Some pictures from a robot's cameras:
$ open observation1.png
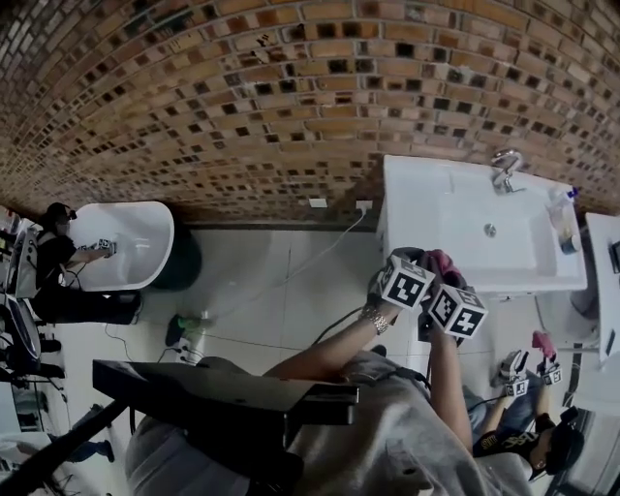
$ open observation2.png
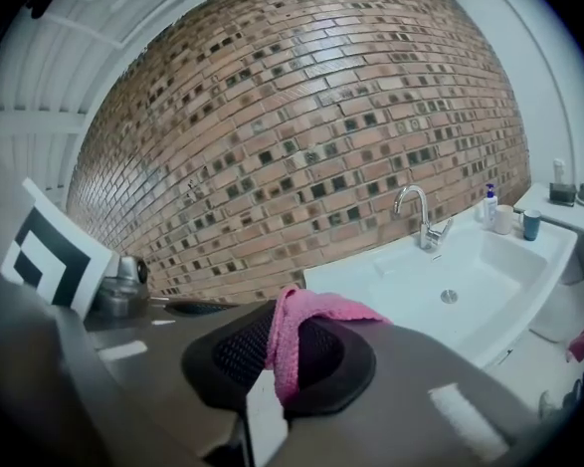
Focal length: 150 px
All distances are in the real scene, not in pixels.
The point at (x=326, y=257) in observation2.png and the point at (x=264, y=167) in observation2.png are 41 cm apart.
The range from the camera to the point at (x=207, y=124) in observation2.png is 45 cm.
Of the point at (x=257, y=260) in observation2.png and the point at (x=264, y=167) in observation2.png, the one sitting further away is the point at (x=257, y=260) in observation2.png.
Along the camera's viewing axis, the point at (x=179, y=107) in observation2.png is 42 cm out.
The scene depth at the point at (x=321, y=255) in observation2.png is 59 cm.
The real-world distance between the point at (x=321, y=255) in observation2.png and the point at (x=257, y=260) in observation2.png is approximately 27 cm.
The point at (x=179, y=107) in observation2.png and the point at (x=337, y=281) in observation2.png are 95 cm apart.
